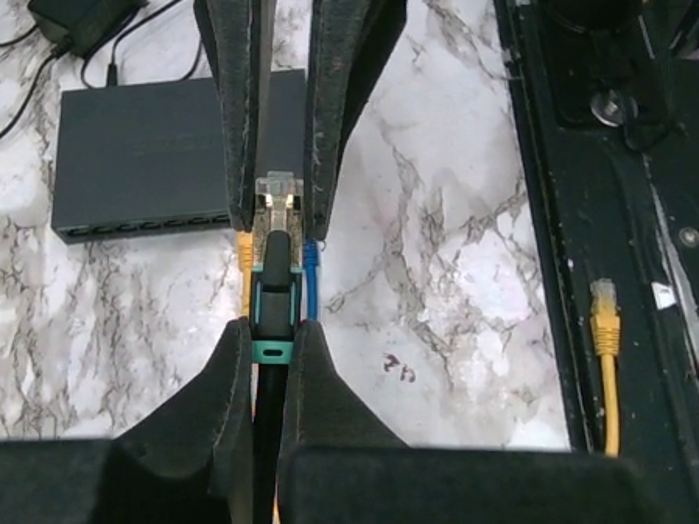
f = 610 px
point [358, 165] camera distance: 0.40 metres
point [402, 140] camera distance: 0.41 metres
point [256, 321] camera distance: 0.14 metres
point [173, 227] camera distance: 0.36 metres
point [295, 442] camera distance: 0.08 metres
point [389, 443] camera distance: 0.08 metres
